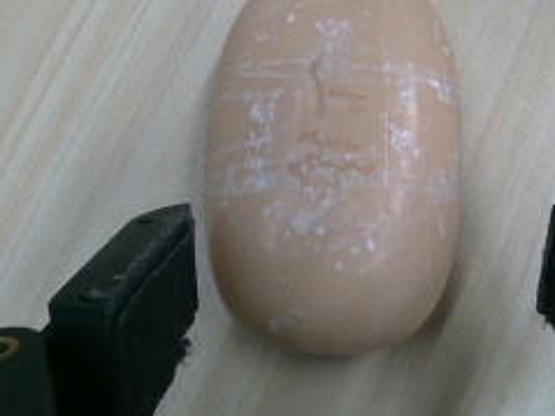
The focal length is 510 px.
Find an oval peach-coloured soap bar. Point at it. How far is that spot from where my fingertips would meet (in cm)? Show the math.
Where the fingertips would meet: at (368, 238), depth ≈ 11.4 cm
Oval peach-coloured soap bar: at (333, 140), depth ≈ 10.6 cm
Ahead = object depth − fingertip depth = 10.6 − 11.4 = -0.8 cm
Right of the fingertips ≈ -0.8 cm
Down from the fingertips ≈ -2.1 cm
Straight-line distance = √(ahead² + right² + down²) = √((-0.8)² + (-0.8)² + (-2.1)²) = 2.4 cm
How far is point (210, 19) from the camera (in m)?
0.141
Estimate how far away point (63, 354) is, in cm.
6.6
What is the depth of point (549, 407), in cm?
11.9
